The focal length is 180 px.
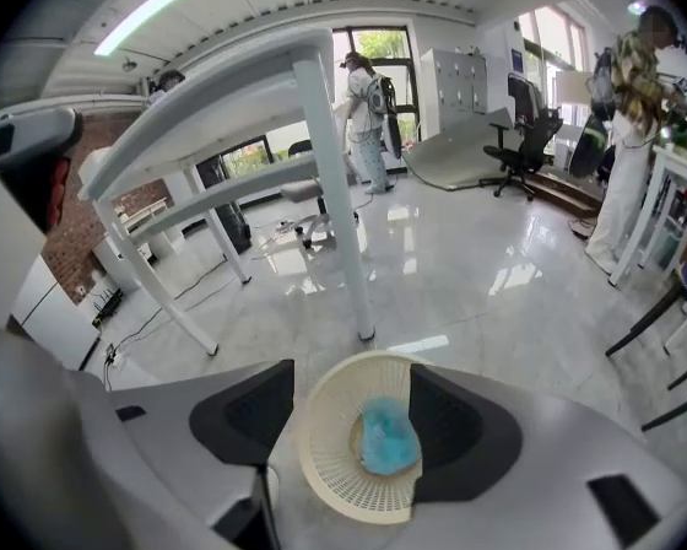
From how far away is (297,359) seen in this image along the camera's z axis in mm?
642

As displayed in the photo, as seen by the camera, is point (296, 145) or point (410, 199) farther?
point (296, 145)

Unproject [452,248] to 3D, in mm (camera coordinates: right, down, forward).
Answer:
(625, -154, 967)

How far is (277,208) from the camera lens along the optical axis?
8.059 ft

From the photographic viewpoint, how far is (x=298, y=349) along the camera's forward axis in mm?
673

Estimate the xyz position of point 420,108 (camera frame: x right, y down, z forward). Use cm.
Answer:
(125.3, -279.1, 233.3)

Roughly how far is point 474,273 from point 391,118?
1.692m

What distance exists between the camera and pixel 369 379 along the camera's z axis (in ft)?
1.114

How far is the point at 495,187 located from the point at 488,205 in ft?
2.505

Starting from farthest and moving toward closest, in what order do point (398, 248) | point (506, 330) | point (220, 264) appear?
point (220, 264) → point (398, 248) → point (506, 330)

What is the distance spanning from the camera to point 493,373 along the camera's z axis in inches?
16.93

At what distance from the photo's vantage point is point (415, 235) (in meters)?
1.157

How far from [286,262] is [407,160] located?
2.162 meters

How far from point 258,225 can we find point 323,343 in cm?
185.1

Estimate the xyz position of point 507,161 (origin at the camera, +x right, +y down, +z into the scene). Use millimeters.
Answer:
(1640, -1156, 1308)

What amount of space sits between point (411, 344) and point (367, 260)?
551mm

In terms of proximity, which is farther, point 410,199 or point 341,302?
point 410,199

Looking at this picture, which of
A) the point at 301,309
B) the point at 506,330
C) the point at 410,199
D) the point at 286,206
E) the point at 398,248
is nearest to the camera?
the point at 506,330

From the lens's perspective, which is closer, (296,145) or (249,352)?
(249,352)

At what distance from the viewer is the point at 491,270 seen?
76.4 cm

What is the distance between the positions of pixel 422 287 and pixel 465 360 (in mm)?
363

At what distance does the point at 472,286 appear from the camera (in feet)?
2.356

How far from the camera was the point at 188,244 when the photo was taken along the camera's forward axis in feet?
7.481
